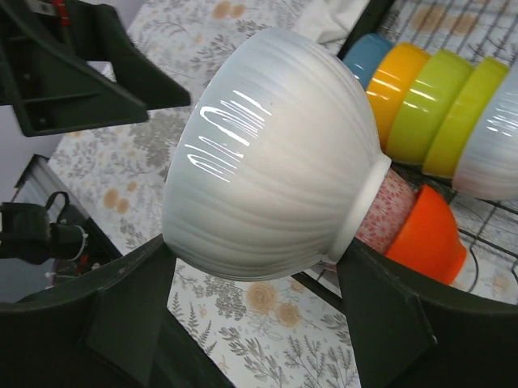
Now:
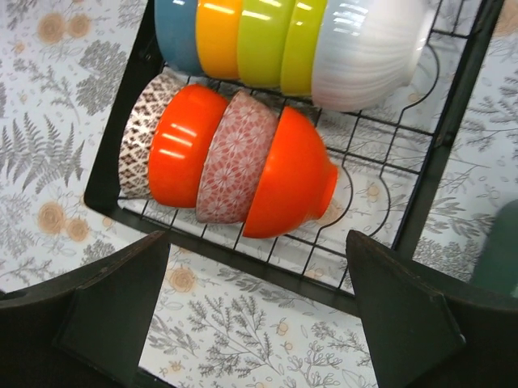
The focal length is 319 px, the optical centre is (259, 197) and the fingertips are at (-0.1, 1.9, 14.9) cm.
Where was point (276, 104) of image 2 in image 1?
[410, 179]
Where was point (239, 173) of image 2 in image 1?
[374, 233]
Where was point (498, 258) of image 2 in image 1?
out of view
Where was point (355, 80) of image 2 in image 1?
[499, 174]
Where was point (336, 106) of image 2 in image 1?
[475, 192]
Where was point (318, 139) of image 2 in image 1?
[452, 219]
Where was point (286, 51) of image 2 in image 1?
[436, 139]
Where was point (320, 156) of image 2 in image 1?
[452, 235]
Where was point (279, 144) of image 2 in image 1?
[416, 216]
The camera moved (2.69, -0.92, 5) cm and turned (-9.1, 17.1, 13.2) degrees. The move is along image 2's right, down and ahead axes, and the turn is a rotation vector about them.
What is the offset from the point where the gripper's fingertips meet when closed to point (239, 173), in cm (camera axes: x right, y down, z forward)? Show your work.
In image 1: (374, 233)
Lens distortion: small
Without the rotation = (374, 233) rotated by (9.1, -17.1, -13.2) degrees = (274, 167)
Shift in x = 274 - 239 = 35 px
Pixels from centre = 274 - 259 = 15 px
Depth = (focal length · move right - pixels from centre · move ahead) / shift = (319 · 2.69 - 15 · 5) / 35 = (858.11 - 75) / 35 = 783.11 / 35 = 22.4 cm
Right of the camera = (x - centre x) · depth / focal length = (239 - 259) · 22.4 / 319 = -1.4 cm
Down from the camera = (y - centre y) · depth / focal length = (173 - 197) · 22.4 / 319 = -1.7 cm
Offset = (right, down, depth) - fingertips = (-1.4, -1.7, 22.4) - (-0.1, 1.9, 14.9) = (-1.3, -3.6, 7.5) cm
Is that point where the fingertips would close? no
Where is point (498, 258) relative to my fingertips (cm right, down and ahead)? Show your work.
In image 1: out of view, so can't triangulate
Depth ≈ 25.1 cm
Right of the camera ≈ 19.1 cm
Down from the camera ≈ 4.8 cm
Offset = (right, down, depth) - fingertips = (19.1, 4.8, 25.1) - (-0.1, 1.9, 14.9) = (19.2, 2.9, 10.2) cm
Is that point where the fingertips would close? no
